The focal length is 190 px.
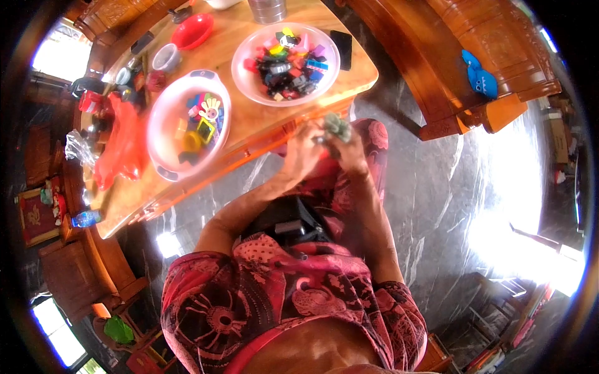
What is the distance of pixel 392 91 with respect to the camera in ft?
3.419

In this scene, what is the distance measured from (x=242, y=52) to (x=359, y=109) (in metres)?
0.830

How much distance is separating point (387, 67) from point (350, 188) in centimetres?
109.3

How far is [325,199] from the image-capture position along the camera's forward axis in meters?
0.479

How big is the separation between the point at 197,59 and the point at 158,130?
1.027 ft

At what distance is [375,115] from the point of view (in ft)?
3.484

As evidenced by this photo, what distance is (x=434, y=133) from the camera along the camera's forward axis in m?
0.924

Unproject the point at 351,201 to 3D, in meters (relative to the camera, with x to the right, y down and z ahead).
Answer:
(0.125, 0.034, 0.442)

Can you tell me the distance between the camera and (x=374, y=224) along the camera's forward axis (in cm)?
39.4

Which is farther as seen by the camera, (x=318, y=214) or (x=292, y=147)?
(x=318, y=214)

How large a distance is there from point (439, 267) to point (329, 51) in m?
1.679

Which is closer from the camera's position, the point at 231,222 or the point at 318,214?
the point at 231,222

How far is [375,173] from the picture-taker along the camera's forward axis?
42.6cm

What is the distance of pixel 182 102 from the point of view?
0.469 metres

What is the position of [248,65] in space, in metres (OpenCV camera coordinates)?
(-0.145, -0.350, 0.453)

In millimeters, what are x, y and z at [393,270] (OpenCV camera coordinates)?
(199, 175, 345)

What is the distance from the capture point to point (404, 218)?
1.115 m

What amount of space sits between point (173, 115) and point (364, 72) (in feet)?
1.983

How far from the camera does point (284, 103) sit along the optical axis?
0.431 metres

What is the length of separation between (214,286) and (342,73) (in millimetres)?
610
